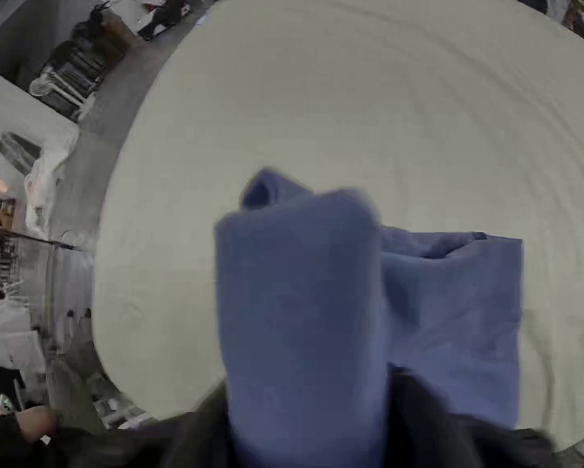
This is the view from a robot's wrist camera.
**I need the actual distance from the surface at (271, 58) to the surface at (122, 169), not the on-screen one. Round it.**
0.24 m

**Depth reading at the surface at (122, 169)? Round it.**
0.25 m

**The surface at (182, 83) — depth? Round it.**
0.28 m

**Looking at this photo, what's the depth of the surface at (153, 186)? Round it.**
0.24 m

**How far apart, point to point, are the surface at (182, 83) and the surface at (133, 161)? Round it.**
0.14 m

**what is distance of the surface at (319, 53) to the camera
Round it.**
0.25 m

**How far is the surface at (153, 186) located from the surface at (207, 82)? Round it.**
0.16 m

**How far into the scene is the surface at (207, 82), counting from the camera? Round it.**
0.26 m

